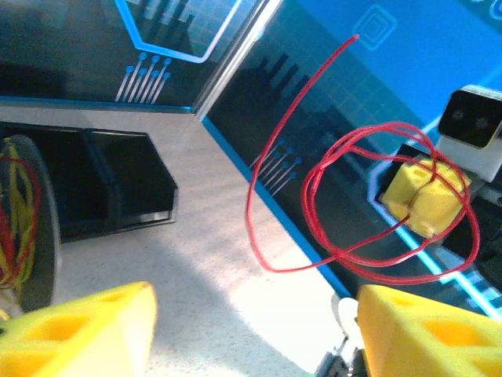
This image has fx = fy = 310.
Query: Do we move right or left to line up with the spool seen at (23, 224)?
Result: left
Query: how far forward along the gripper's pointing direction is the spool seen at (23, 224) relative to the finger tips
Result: 16.9 centimetres
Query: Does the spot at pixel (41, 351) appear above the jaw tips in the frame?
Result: no
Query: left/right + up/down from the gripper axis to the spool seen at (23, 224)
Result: left 22.1 centimetres, down 8.9 centimetres
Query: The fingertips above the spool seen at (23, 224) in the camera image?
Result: no
